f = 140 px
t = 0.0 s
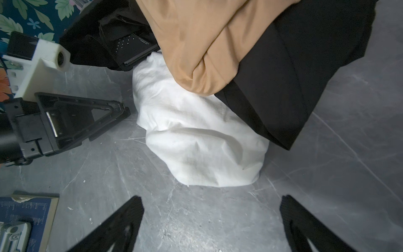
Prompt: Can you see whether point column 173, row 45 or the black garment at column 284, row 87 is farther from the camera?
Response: point column 173, row 45

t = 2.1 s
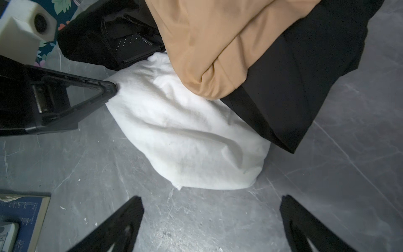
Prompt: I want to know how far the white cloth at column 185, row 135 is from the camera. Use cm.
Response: 18

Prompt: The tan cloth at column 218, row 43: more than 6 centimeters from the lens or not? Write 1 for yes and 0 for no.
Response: 1

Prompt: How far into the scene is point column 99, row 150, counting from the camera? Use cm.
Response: 28

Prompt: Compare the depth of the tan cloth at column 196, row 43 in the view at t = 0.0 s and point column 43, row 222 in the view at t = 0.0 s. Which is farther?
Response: point column 43, row 222 in the view at t = 0.0 s

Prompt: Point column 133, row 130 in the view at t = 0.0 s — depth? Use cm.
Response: 28

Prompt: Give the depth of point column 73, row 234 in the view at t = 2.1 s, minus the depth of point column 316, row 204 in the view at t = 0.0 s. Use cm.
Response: 9

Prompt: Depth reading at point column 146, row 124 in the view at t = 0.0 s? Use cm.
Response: 21

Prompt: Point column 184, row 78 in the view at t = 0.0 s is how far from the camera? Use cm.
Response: 16

